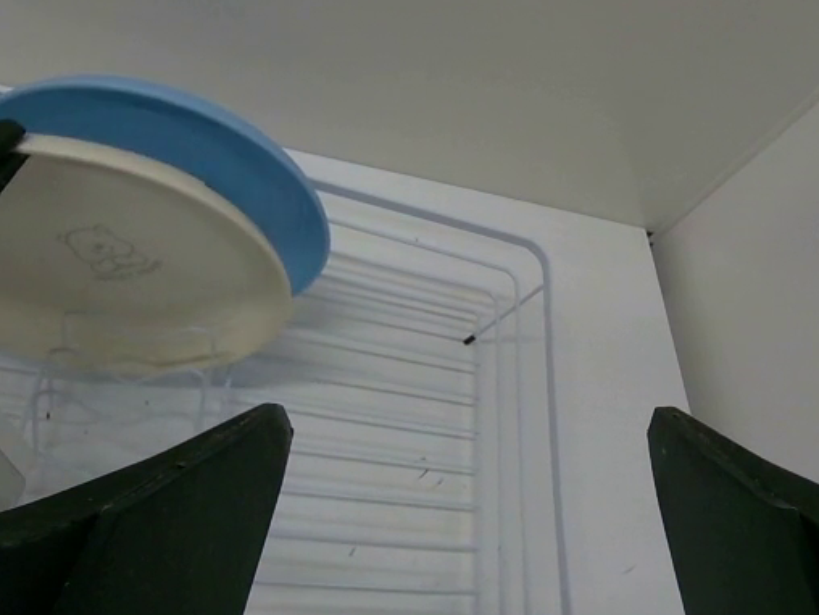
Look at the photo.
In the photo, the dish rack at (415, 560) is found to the left of the gripper.
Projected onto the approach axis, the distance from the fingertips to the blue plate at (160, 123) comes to 21 cm.
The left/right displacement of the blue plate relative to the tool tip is 17 cm to the left.
